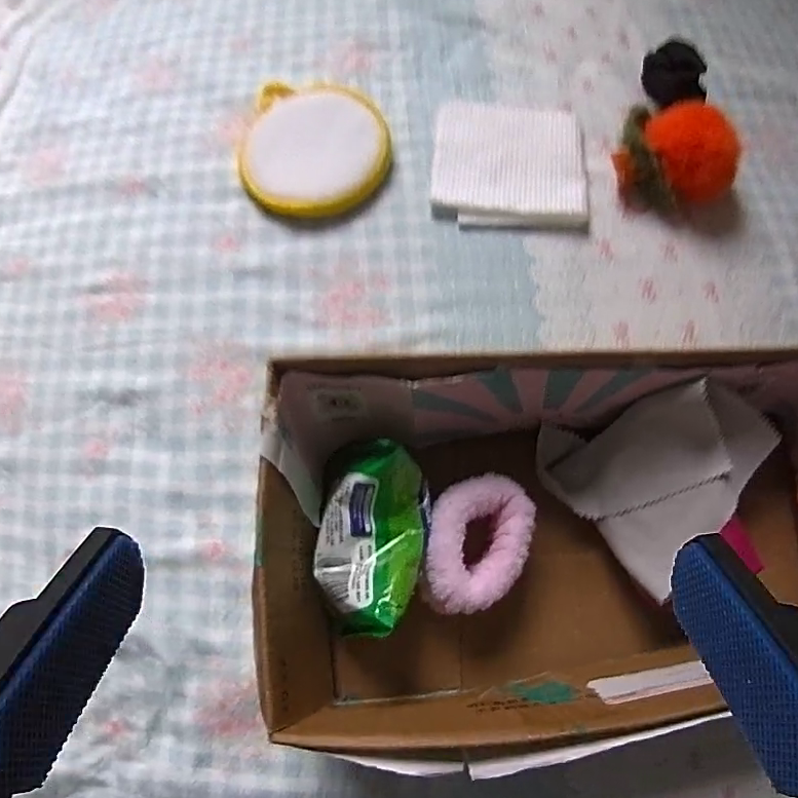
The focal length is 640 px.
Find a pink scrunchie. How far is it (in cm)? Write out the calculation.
Position in the image: (477, 545)
Endpoints: (427, 539), (529, 551)
Span in pixels = √((529 − 427)² + (551 − 539)²) = 103 px
True span ≈ 5.1 cm
Distance = focal length × true span ÷ span in pixels = 640 × 5.1 ÷ 103 = 31.7 cm
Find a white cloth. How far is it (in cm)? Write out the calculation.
Position in the image: (508, 165)
Endpoints: (431, 162), (584, 170)
Span in pixels = √((584 − 431)² + (170 − 162)²) = 153 px
True span ≈ 10.9 cm
Distance = focal length × true span ÷ span in pixels = 640 × 10.9 ÷ 153 = 45.6 cm
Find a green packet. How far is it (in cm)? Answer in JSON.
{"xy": [369, 540], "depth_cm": 30.2}
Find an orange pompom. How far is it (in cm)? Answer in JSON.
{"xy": [693, 145], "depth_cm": 38.2}
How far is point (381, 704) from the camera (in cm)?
29.2
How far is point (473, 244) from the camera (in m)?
0.414
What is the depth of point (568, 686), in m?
0.273
